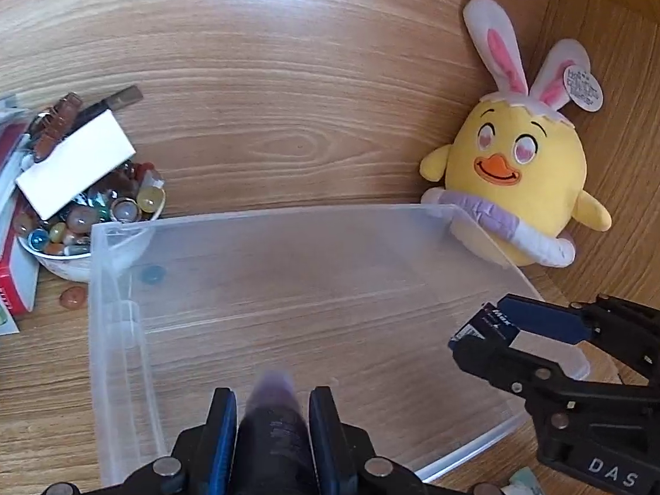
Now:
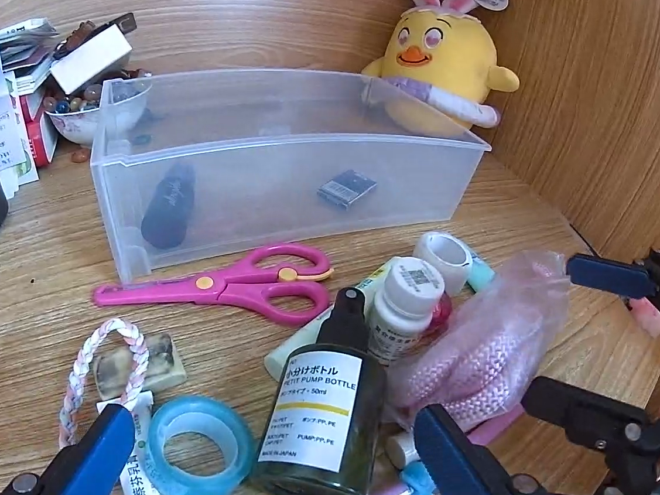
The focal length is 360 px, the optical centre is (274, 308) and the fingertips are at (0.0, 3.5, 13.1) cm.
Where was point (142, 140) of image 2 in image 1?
[153, 277]
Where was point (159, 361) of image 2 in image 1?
out of view
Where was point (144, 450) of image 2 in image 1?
out of view
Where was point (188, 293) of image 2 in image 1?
out of view
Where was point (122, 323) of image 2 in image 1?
out of view
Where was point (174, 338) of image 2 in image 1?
out of view
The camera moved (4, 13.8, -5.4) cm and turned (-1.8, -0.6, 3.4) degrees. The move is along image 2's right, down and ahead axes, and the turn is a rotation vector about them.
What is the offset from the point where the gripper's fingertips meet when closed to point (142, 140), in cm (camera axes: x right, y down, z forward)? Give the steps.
Match in image 1: (153, 277)
Lens distortion: too large to triangulate
Depth: about 27.5 cm
Right of the camera: about -11.5 cm
Down from the camera: about -14.6 cm
From the fingertips = (right, down, depth) - fingertips = (-11.5, -14.6, 27.5) - (0.0, 3.5, 13.1) = (-11.5, -18.1, 14.4) cm
Would closing now pinch that exact spot? no
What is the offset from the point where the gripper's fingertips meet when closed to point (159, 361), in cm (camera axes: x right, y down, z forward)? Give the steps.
Match in image 1: out of view, so can't triangulate
Depth: about 15.0 cm
Right of the camera: about -5.0 cm
Down from the camera: about 2.3 cm
From the fingertips = (right, down, depth) - fingertips = (-5.0, 2.3, 15.0) - (0.0, 3.5, 13.1) = (-5.0, -1.2, 1.9) cm
Would closing now pinch that exact spot? no
